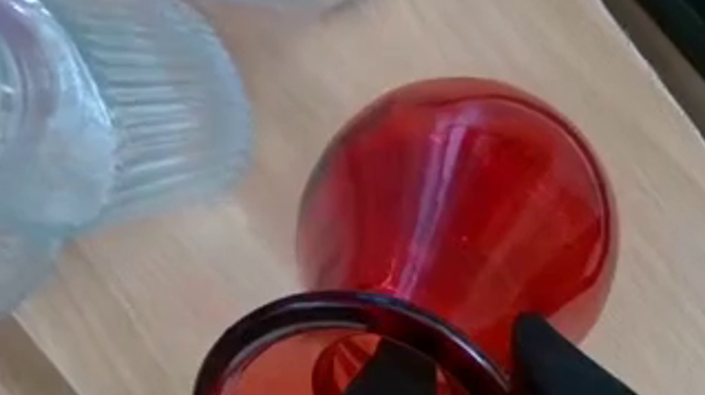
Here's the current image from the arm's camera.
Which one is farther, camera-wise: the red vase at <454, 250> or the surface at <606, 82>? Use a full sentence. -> Of the red vase at <454, 250> and the surface at <606, 82>, the one with the larger depth is the surface at <606, 82>.
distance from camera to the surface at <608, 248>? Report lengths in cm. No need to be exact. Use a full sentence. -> The camera sees the surface at <608, 248> at a depth of 14 centimeters.
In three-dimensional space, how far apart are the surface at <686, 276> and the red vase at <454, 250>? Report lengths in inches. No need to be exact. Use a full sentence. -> From the surface at <686, 276> to the red vase at <454, 250> it is 4 inches.
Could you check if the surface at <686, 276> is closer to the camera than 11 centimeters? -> nope
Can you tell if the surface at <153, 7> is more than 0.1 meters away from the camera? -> yep
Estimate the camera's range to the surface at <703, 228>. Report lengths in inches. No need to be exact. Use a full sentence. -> The camera sees the surface at <703, 228> at a depth of 7 inches.
